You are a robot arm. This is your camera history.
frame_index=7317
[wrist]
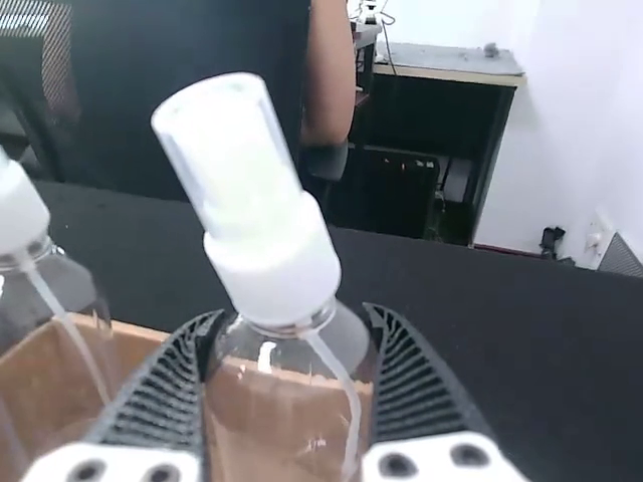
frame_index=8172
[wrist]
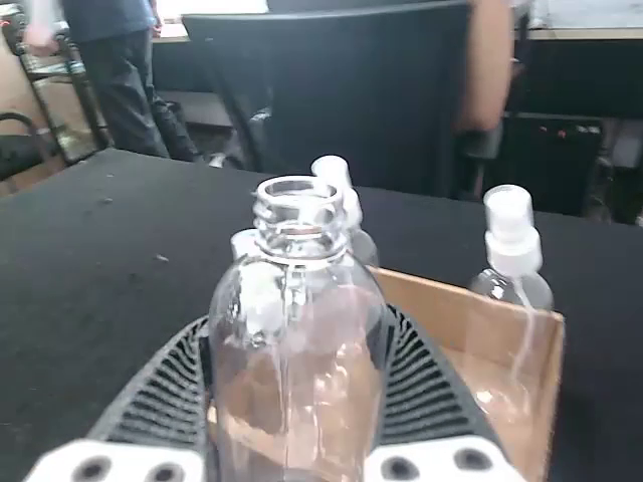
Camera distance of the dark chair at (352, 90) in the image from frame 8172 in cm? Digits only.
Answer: 68.1
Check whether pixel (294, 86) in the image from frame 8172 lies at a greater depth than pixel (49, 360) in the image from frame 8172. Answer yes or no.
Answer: yes
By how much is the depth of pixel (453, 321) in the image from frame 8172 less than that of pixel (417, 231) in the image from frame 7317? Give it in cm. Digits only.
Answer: 106.1
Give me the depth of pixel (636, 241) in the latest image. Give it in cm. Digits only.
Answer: 37.7
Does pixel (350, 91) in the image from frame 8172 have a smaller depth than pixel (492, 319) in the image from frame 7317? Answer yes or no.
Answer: no
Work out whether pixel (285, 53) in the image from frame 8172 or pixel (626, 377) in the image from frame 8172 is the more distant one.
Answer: pixel (285, 53) in the image from frame 8172
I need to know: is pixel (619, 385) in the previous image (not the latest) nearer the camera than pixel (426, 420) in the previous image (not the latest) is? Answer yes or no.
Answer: no
